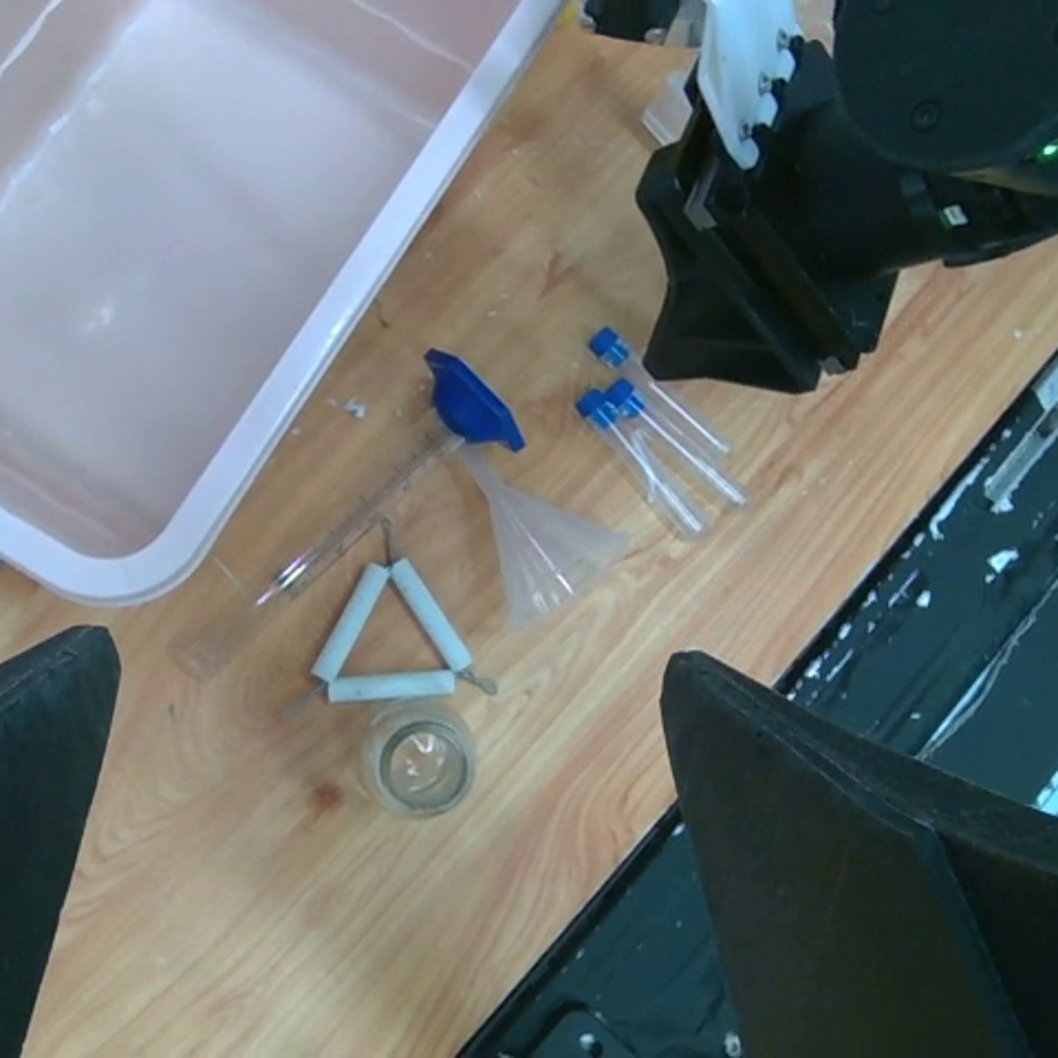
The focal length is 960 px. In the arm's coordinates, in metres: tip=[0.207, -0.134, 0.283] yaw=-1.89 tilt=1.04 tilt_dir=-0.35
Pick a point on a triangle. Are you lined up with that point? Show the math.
Triangle: pixel (391, 640)
Spot straight below the gripper: (358, 681)
Gap right in the image ≈ 0.014 m
Gap up in the image ≈ 0.018 m
Image right, in the arm's axes = (cos(yaw), sin(yaw)) = (cos(-1.89), sin(-1.89)) = (-0.314, -0.949)
Image up, in the arm's axes = (-sin(yaw), cos(yaw)) = (0.949, -0.314)
Move = gap right * image right + gap up * image up = 0.014 * (-0.314, -0.949) + 0.018 * (0.949, -0.314) = (0.013, -0.019) m
Goal = tip + move = (0.207, -0.134) + (0.013, -0.019) = (0.220, -0.153) m
Length of the move = sqrt(0.013^2 + (-0.019)^2) = 0.023 m
Lined up (within 0.02 m)? 0.023 >= 0.02, so no
